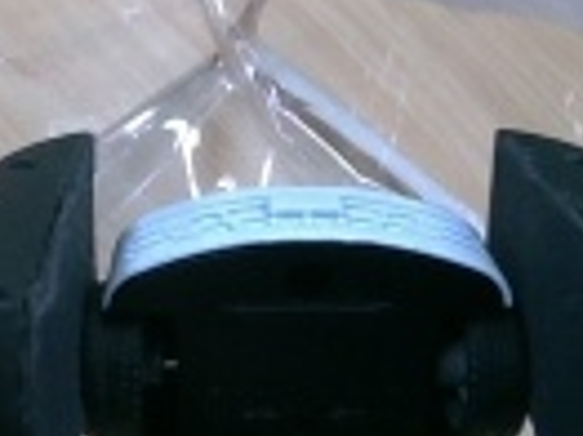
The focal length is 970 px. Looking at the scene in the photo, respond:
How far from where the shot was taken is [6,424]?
0.071 meters

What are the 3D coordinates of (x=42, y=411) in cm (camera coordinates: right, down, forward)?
(-1.9, 1.5, 7.3)

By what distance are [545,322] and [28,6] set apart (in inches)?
11.72

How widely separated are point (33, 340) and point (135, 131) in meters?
0.264

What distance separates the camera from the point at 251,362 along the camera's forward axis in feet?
0.297

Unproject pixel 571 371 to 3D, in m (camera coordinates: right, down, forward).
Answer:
(0.024, 0.013, 0.085)

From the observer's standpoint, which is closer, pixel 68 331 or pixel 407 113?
pixel 68 331

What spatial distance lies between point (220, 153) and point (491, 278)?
245mm

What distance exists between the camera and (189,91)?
34.1cm

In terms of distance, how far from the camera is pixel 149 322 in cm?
9.1

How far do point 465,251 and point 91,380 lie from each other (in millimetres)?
37

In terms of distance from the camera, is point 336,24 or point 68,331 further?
point 336,24

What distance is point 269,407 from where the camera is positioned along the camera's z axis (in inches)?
3.59

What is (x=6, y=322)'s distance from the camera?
6.9cm

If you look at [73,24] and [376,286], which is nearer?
[376,286]

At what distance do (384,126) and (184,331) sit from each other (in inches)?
10.48

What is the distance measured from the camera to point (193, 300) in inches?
3.55

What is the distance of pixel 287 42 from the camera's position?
360mm

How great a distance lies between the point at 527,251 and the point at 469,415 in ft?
0.054

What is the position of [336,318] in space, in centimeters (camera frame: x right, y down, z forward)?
(0.4, 0.9, 9.1)

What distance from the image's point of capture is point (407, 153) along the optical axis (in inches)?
13.58
